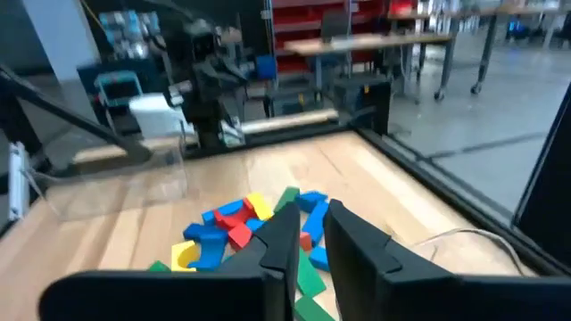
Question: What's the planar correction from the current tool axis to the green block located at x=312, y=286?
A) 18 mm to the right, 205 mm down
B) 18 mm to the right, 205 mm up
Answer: A) 18 mm to the right, 205 mm down

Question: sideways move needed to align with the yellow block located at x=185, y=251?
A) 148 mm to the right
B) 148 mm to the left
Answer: B) 148 mm to the left

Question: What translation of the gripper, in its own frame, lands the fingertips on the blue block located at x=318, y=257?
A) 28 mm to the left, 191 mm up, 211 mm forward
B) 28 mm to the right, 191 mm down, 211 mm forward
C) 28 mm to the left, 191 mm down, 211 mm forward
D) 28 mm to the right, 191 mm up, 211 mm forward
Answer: B) 28 mm to the right, 191 mm down, 211 mm forward

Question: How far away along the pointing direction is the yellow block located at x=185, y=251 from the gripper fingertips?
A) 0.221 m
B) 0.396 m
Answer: A) 0.221 m

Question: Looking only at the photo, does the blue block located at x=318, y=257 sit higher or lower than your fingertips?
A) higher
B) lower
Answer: B) lower

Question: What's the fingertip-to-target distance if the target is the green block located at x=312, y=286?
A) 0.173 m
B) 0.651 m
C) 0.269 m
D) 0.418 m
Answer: C) 0.269 m

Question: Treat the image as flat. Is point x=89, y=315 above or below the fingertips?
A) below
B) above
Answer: A) below

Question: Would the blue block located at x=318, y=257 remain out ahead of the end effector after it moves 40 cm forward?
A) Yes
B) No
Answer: B) No

